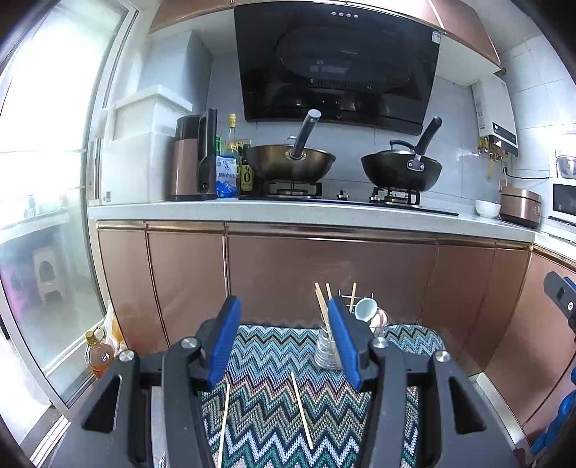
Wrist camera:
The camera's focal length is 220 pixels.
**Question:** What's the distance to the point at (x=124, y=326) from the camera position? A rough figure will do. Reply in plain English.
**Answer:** The point at (x=124, y=326) sits 0.68 m from the camera.

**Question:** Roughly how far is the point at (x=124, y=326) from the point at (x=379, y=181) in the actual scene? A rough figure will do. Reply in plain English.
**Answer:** The point at (x=124, y=326) and the point at (x=379, y=181) sit about 1.15 m from each other.

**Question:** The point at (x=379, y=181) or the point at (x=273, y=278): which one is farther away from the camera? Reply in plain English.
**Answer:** From the camera's viewpoint, the farther of the point at (x=379, y=181) and the point at (x=273, y=278) is the point at (x=379, y=181).

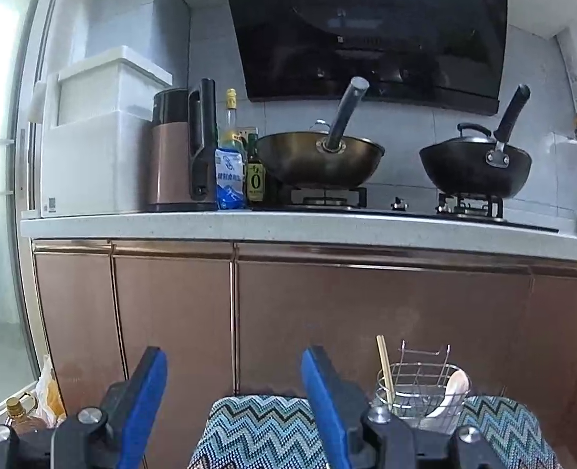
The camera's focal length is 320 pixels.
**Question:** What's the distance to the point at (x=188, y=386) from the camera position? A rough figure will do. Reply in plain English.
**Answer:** The point at (x=188, y=386) sits 0.59 m from the camera.

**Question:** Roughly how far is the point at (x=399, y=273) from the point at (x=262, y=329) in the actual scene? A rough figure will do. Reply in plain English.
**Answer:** The point at (x=399, y=273) and the point at (x=262, y=329) sit about 0.26 m from each other.

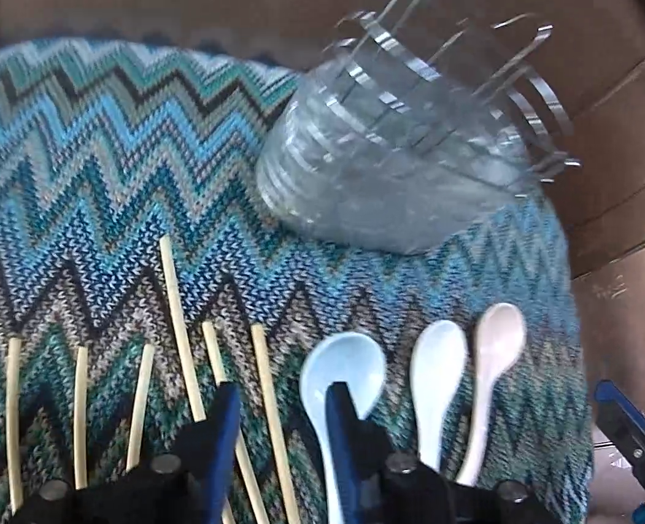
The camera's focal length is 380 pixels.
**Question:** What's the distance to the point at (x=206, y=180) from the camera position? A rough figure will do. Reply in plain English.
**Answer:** The point at (x=206, y=180) sits 0.21 m from the camera.

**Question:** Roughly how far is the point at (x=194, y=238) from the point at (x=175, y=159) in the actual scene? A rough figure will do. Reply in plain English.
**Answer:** The point at (x=194, y=238) and the point at (x=175, y=159) sit about 0.05 m from each other.

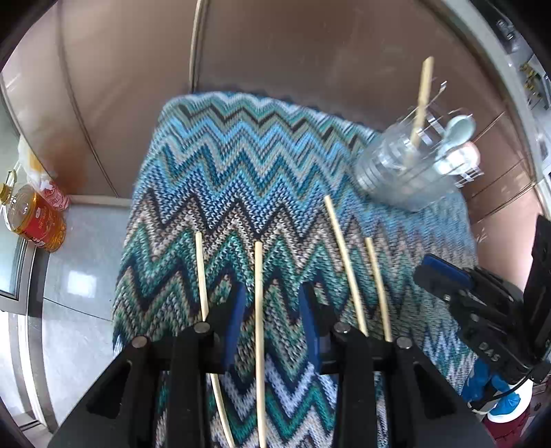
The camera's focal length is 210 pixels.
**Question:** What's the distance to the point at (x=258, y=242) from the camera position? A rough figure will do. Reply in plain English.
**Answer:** The point at (x=258, y=242) sits 0.18 m from the camera.

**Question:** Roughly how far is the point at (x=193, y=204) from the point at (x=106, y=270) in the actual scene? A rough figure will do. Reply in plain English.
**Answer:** The point at (x=193, y=204) and the point at (x=106, y=270) sit about 0.60 m from each other.

